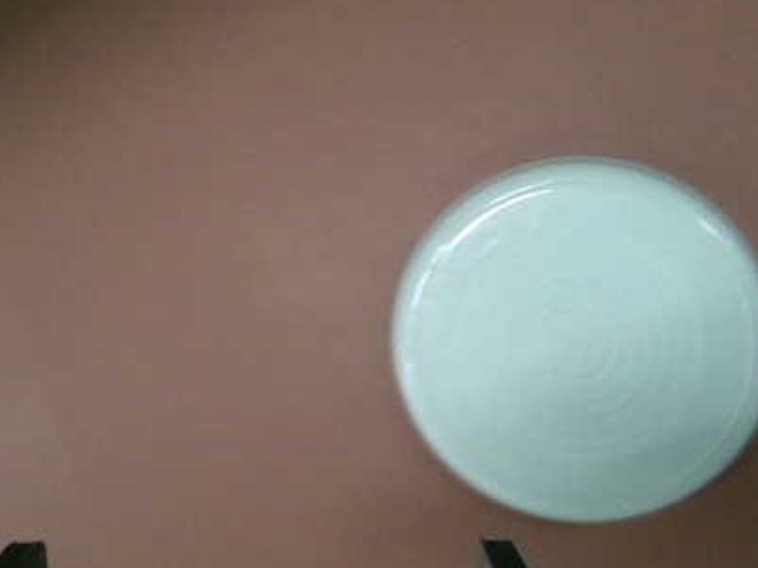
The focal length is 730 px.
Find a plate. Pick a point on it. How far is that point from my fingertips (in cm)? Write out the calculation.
Where the fingertips would meet: pixel (262, 556), depth ≈ 16.4 cm
Plate: pixel (588, 315), depth ≈ 33.7 cm
Ahead = object depth − fingertip depth = 33.7 − 16.4 = 17.3 cm
Right of the fingertips ≈ 14.0 cm
Down from the fingertips ≈ -4.6 cm
Straight-line distance = √(ahead² + right² + down²) = √(17.3² + 14.0² + (-4.6)²) = 22.7 cm
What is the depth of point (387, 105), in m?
0.384
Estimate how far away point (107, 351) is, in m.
0.441
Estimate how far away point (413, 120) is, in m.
0.380
